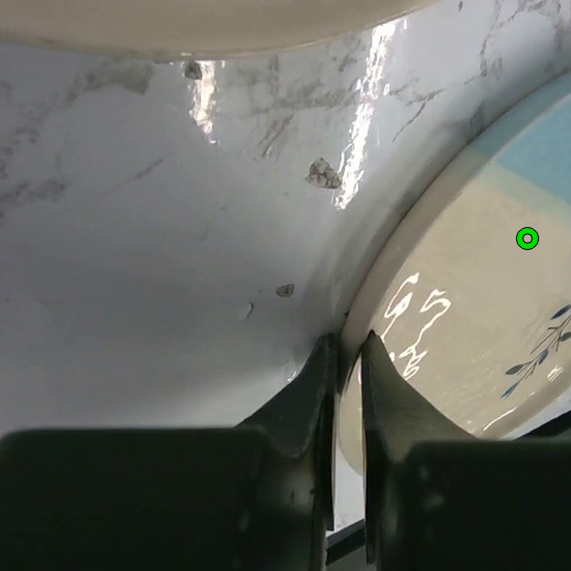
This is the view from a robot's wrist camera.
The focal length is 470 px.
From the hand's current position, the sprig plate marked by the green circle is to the right.
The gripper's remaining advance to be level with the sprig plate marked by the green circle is 39 millimetres.
